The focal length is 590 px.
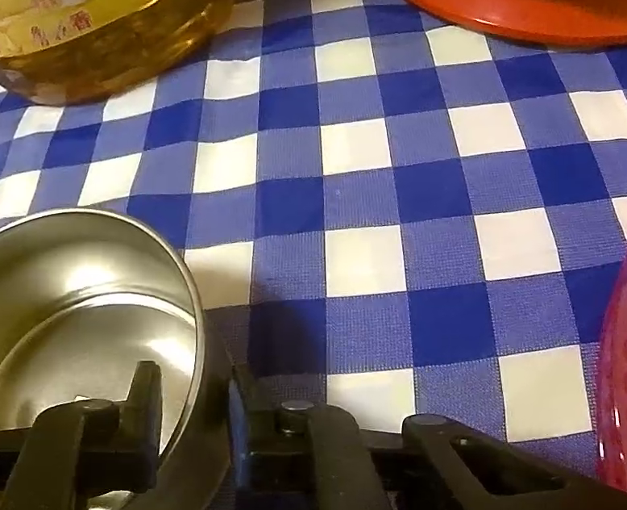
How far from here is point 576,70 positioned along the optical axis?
0.244 m

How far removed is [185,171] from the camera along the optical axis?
252 mm

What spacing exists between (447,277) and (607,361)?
79 mm

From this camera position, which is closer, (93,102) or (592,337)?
(592,337)

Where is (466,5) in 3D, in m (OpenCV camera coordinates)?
(0.076, -0.115, 0.262)

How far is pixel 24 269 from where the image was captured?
0.570ft

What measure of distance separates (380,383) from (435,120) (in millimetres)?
114

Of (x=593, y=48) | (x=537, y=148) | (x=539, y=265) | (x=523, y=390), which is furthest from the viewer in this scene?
(x=593, y=48)

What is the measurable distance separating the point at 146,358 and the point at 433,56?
0.185 m

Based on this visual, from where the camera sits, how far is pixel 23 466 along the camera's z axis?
7.2cm

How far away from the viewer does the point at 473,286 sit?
0.651 ft

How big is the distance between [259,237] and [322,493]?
0.158 metres

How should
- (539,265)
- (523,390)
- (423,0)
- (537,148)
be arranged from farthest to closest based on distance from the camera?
(423,0), (537,148), (539,265), (523,390)

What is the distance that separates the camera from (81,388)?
6.85 inches

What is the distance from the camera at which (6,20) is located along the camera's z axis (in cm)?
24.0

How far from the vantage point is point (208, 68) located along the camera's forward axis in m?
0.288

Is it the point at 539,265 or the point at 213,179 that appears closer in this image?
the point at 539,265

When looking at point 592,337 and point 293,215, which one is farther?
point 293,215

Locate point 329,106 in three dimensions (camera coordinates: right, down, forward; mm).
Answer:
(8, -64, 258)

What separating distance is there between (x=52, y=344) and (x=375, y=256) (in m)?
0.114

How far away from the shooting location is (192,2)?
0.277 m

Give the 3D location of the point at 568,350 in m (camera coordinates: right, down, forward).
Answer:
(0.082, 0.030, 0.179)

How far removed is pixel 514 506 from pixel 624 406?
0.068m
